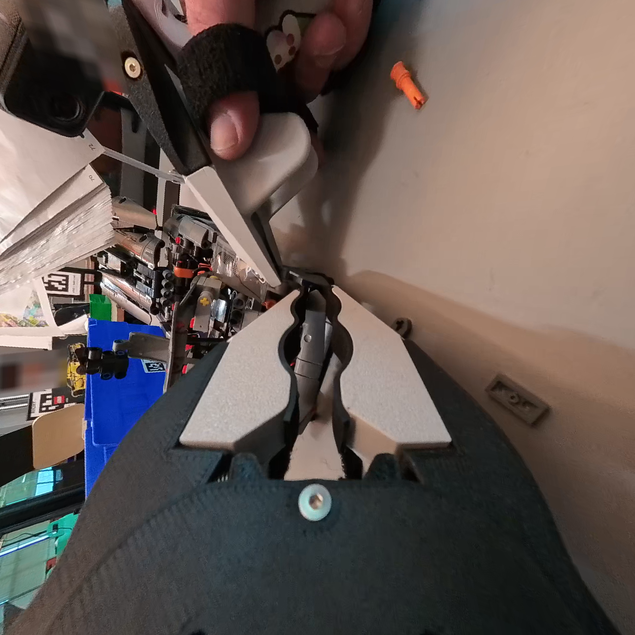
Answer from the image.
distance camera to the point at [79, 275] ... 2.08m.
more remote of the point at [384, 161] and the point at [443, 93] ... The point at [384, 161].
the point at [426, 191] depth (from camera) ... 0.12m.
